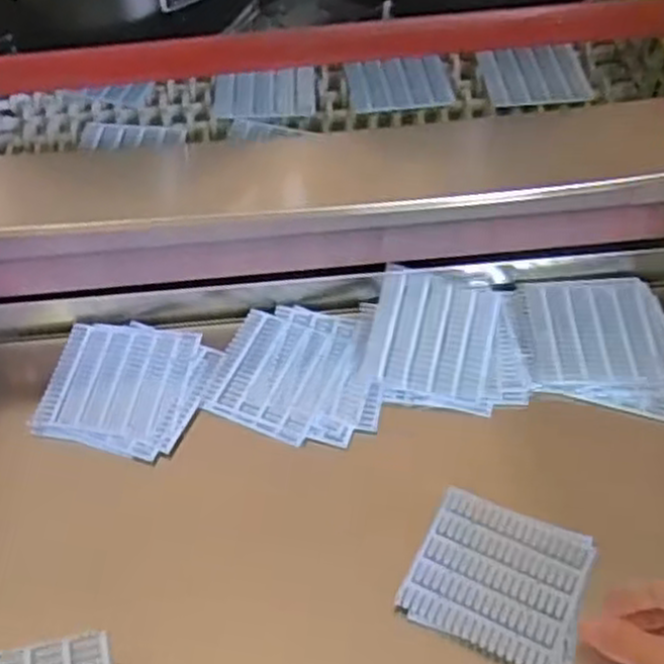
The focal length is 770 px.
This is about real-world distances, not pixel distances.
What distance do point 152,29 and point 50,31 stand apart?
98 millimetres

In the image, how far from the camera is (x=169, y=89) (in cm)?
84.4

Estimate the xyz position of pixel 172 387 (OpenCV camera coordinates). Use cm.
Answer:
(-13.8, 4.8, 66.2)

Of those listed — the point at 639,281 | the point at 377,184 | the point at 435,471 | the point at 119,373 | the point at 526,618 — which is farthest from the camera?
the point at 435,471

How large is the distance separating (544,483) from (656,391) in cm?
48.2

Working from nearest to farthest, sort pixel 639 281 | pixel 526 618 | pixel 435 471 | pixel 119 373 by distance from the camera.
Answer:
pixel 526 618 → pixel 119 373 → pixel 639 281 → pixel 435 471

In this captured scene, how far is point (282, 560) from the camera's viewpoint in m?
1.02

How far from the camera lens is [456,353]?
2.201 ft

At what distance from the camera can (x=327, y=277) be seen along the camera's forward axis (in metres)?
0.72

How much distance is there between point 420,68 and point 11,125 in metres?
0.44

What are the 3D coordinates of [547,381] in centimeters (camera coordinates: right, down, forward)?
(18.3, 4.3, 67.0)

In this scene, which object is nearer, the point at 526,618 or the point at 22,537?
the point at 526,618

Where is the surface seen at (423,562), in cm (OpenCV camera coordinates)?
(6.6, 16.6, 55.3)

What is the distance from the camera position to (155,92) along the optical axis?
2.751 ft

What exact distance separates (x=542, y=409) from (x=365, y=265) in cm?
50.6

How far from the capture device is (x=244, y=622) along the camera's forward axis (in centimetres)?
97.7

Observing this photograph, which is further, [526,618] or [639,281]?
[639,281]

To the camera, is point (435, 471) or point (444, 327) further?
point (435, 471)

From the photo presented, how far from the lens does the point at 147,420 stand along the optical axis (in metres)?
0.64

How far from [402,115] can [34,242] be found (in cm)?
38.9

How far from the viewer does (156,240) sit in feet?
2.26

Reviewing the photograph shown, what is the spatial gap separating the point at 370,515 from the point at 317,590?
0.12 metres

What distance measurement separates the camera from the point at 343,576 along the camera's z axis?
1026 mm
